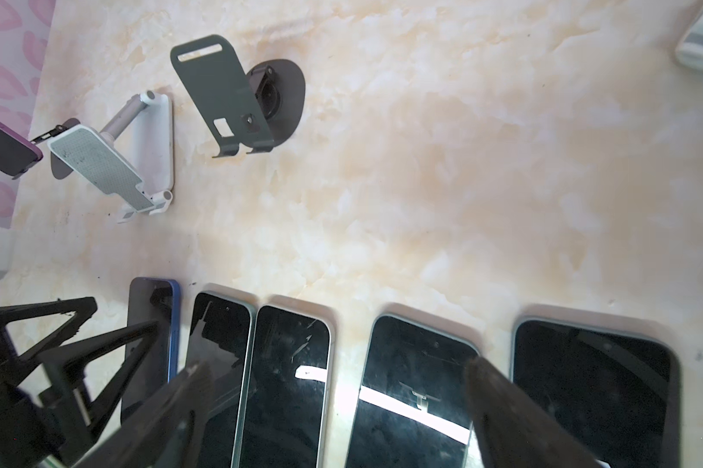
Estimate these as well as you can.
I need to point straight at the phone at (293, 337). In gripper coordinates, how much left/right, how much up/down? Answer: To line the gripper up with the phone at (293, 337) in its own frame, it should move 31 millimetres to the left and 99 millimetres down.
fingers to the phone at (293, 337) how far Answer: Distance from the claw tips to the phone at (293, 337) is estimated at 144 millimetres.
